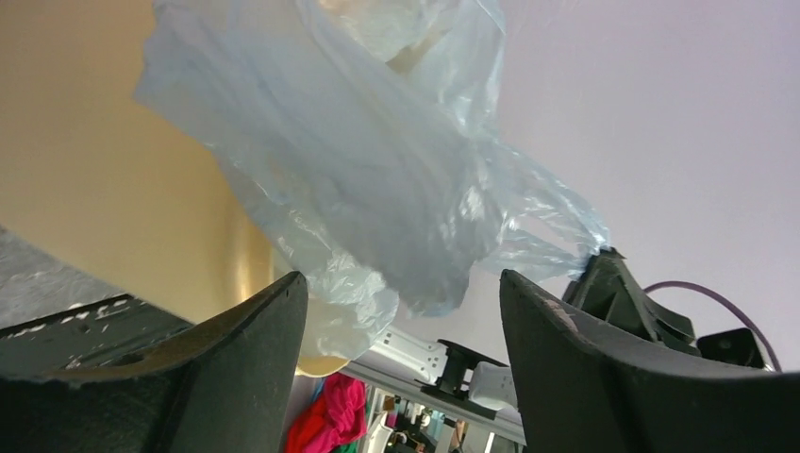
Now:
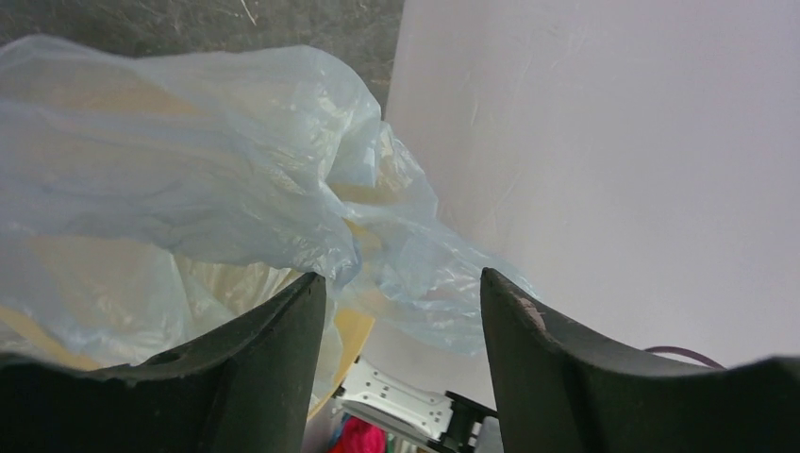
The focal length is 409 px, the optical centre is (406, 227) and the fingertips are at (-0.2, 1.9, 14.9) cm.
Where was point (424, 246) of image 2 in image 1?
[504, 175]
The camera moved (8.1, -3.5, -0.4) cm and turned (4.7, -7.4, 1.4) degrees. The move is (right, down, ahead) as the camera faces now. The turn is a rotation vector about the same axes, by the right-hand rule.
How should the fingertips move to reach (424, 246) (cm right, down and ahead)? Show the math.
Match in image 1: (504, 175)
Lens distortion: small
Without the rotation = (504, 175) rotated by (-4.7, 7.4, -1.4) degrees = (560, 204)
Shift in x = 560 - 424 = 136 px
Pixels from centre = 560 - 406 = 154 px
Depth = (focal length × move right - pixels from centre × move ahead) / shift = (409 × 8.1 - 154 × (-0.4)) / 136 = (3312.9 - (-61.6)) / 136 = 3374.5 / 136 = 24.8 cm
Right of the camera = (x - centre x) × depth / focal length = (424 - 406) × 24.8 / 409 = 1.1 cm
Down from the camera = (y - centre y) × depth / focal length = (246 - 227) × 24.8 / 409 = 1.2 cm
From the fingertips = (right, down, depth) - fingertips = (1.1, 1.2, 24.8) - (-0.2, 1.9, 14.9) = (1.3, -0.7, 9.9) cm
Would closing now pinch that exact spot? no
